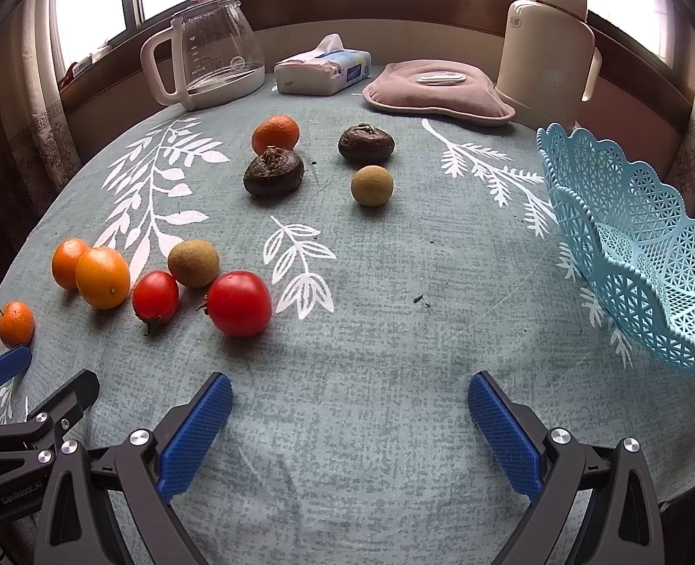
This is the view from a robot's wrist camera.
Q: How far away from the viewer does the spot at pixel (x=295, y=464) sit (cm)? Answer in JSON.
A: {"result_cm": 8.9}
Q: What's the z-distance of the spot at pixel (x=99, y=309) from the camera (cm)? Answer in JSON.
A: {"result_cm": 13.6}
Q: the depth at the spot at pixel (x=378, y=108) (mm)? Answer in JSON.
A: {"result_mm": 272}
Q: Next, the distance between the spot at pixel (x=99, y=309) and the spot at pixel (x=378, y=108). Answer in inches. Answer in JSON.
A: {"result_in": 12.2}
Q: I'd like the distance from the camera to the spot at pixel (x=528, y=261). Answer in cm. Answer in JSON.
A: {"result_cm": 14.4}
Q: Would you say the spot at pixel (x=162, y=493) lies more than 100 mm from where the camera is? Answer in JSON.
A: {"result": false}
